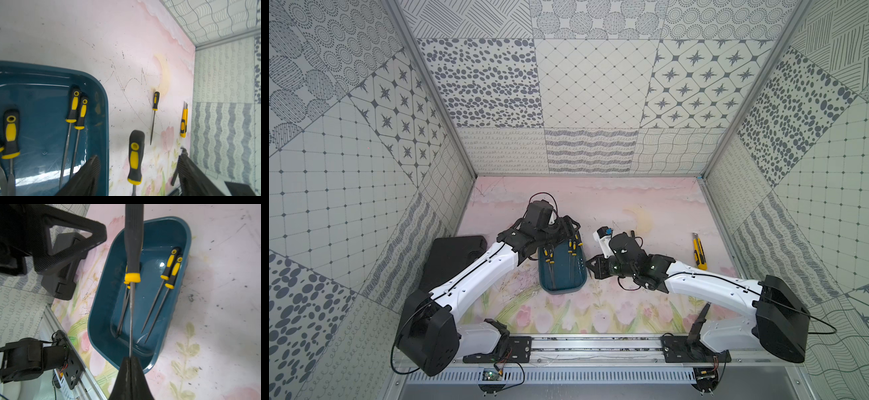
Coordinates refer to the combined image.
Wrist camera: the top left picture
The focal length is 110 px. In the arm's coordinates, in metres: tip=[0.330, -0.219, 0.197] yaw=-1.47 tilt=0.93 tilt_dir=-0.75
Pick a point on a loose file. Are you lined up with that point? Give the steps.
Loose file: pixel (155, 101)
Spot straight below the gripper: (74, 130)
Offset right in the picture ≈ 0.247 m
Offset up in the picture ≈ 0.063 m
Picture right, in the arm's axes = (cos(yaw), sin(yaw)) = (cos(-1.47), sin(-1.47)) = (0.101, -0.995)
Picture up, in the arm's axes = (-sin(yaw), cos(yaw)) = (0.995, 0.101)
Move = offset right · picture right + offset up · picture up = 0.247 · (0.101, -0.995) + 0.063 · (0.995, 0.101) = (0.088, -0.239) m
New position = tip + move = (0.330, -0.219) + (0.088, -0.239) = (0.418, -0.458) m
Distance to move = √(0.088² + (-0.239)²) = 0.255 m
Lined up (within 0.02 m)? 0.255 ≥ 0.02, so no
